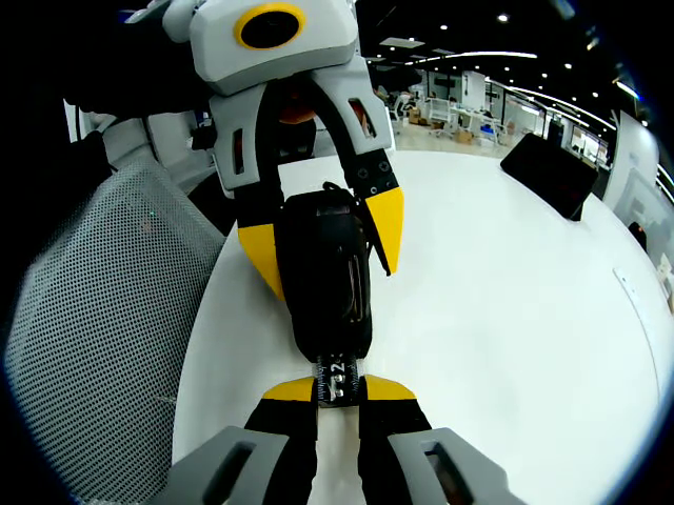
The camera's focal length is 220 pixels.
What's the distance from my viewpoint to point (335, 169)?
404 mm
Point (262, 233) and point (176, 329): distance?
153 mm
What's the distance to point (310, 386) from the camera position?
91 mm
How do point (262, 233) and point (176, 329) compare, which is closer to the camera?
point (262, 233)
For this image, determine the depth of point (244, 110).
91 mm
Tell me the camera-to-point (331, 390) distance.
108 mm
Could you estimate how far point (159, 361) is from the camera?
140 mm
